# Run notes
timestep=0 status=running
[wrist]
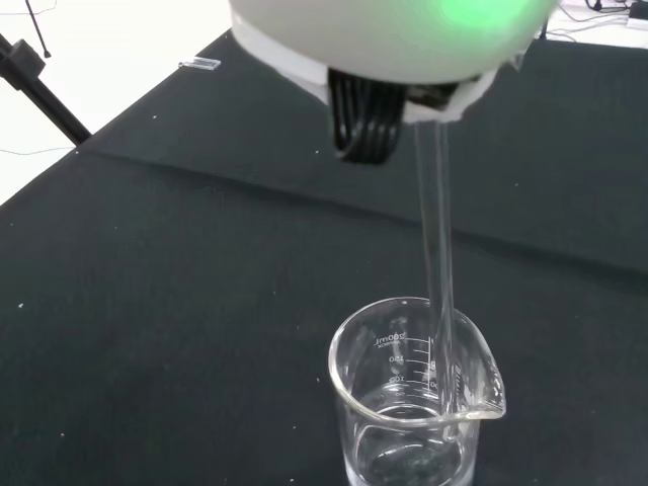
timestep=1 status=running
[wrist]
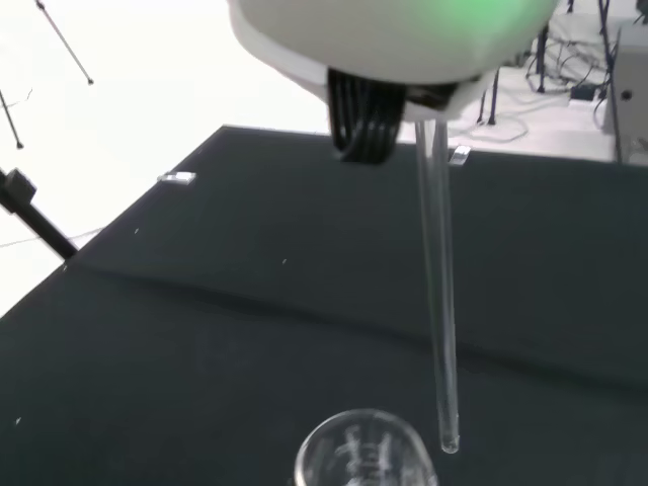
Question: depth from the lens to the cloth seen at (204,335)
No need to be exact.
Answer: 55 centimetres

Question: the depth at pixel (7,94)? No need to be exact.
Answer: 300 centimetres

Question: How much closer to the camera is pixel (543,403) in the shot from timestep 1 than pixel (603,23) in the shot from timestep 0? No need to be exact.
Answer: 184 centimetres

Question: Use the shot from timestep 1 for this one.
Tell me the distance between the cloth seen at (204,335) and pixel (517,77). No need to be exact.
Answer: 250 centimetres

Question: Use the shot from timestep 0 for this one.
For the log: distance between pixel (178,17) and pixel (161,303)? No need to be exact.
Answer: 244 centimetres

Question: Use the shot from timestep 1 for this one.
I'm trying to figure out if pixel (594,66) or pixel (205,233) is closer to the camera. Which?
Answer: pixel (205,233)

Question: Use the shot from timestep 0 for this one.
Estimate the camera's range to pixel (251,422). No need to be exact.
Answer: 36 centimetres

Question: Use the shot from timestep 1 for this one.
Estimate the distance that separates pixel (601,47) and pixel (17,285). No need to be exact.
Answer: 262 centimetres

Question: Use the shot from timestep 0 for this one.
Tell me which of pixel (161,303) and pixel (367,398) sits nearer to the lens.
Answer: pixel (367,398)

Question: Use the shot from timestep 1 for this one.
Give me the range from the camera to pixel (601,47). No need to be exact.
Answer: 287 centimetres

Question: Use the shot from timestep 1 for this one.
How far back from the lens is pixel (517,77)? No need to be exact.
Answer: 272 centimetres

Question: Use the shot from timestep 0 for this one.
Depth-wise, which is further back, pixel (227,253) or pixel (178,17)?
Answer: pixel (178,17)

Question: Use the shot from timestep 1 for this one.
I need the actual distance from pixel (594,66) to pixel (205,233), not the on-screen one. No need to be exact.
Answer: 252 centimetres

